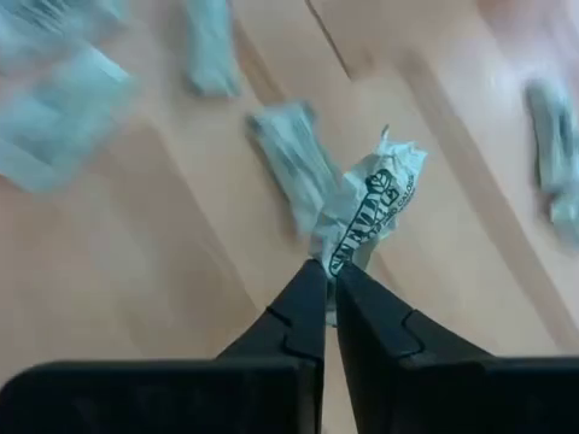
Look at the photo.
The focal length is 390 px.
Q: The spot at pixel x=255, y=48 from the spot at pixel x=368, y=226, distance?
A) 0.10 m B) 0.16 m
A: A
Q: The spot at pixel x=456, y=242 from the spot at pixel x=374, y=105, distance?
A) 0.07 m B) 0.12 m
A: A
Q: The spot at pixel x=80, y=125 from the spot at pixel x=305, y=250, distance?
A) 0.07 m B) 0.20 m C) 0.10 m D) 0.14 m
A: C
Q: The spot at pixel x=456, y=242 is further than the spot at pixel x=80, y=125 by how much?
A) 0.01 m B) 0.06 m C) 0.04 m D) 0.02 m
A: C
